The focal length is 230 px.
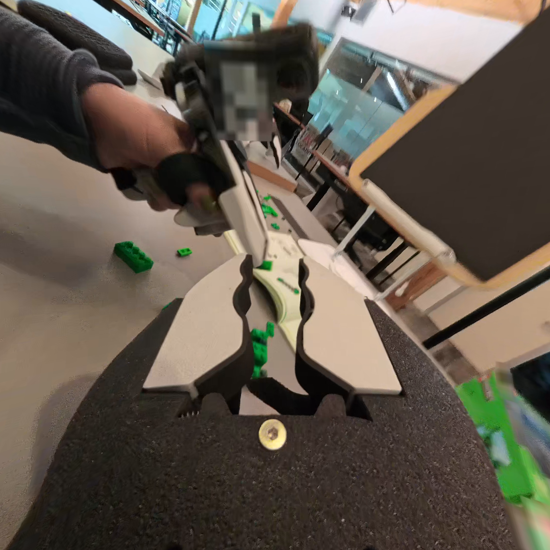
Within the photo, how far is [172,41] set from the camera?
174.82 inches

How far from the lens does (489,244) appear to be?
0.33 metres

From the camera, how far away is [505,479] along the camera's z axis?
0.730 feet

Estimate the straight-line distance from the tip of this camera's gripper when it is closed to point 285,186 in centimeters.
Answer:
67.1

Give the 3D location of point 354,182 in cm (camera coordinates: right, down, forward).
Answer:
(16.2, -18.8, 47.1)

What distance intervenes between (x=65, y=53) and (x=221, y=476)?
247 millimetres

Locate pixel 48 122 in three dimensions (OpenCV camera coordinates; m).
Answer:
(-0.156, -0.105, 0.159)

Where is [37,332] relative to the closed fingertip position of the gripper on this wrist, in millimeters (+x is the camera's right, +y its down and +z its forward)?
(-148, 46, 0)

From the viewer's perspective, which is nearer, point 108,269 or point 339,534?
point 339,534

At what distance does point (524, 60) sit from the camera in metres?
0.36

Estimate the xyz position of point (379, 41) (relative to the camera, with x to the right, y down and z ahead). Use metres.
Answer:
(1.794, -4.018, 3.964)

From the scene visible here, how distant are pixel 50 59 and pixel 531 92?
58.6 centimetres

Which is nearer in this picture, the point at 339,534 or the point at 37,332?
the point at 339,534

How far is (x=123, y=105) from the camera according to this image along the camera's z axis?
157 mm

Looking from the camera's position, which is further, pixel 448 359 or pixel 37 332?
pixel 448 359

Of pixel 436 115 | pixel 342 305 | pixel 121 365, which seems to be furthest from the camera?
pixel 436 115

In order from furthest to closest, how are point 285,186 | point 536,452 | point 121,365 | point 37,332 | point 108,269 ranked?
point 285,186 → point 536,452 → point 108,269 → point 37,332 → point 121,365

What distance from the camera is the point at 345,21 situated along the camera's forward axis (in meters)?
4.43

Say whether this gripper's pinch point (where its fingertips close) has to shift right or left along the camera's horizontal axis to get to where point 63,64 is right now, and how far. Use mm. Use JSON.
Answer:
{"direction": "left", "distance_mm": 135}

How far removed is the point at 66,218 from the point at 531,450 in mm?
537

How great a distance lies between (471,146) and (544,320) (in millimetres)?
3511

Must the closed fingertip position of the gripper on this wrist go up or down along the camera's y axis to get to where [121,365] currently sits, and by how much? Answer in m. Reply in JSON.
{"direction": "down", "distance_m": 0.036}

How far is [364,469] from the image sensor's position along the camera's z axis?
0.04 metres

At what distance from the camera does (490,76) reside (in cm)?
38.5

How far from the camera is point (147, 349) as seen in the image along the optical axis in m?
0.07

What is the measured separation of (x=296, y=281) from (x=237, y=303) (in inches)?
9.61

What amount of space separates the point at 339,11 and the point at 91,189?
6.74 metres
